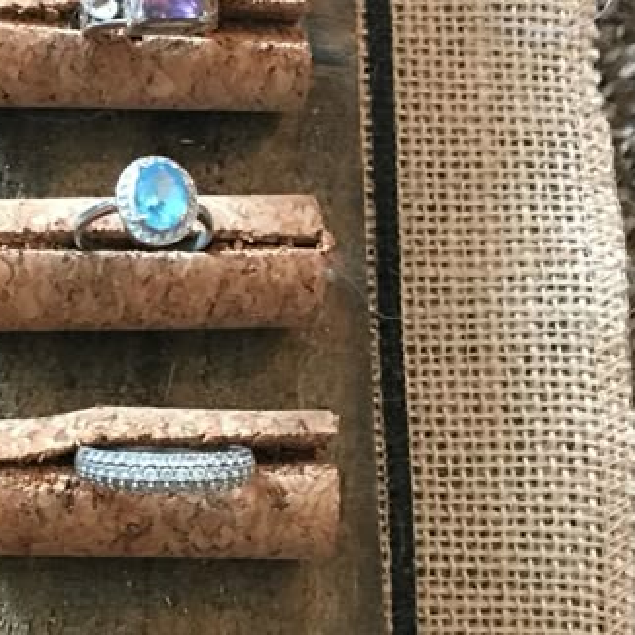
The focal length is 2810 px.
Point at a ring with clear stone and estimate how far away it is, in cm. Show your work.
Location: (164, 468)
Endpoints: (73, 466), (254, 468)
Size in pixels = sqrt((254 - 73)**2 + (468 - 466)**2) = 181 px
True size ~ 2.1 cm
Depth = focal length * true size / size in pixels = 2810 * 2.1 / 181 = 32.6 cm
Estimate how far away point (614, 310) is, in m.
0.374
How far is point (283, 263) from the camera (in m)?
0.340
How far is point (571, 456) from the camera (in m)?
0.368
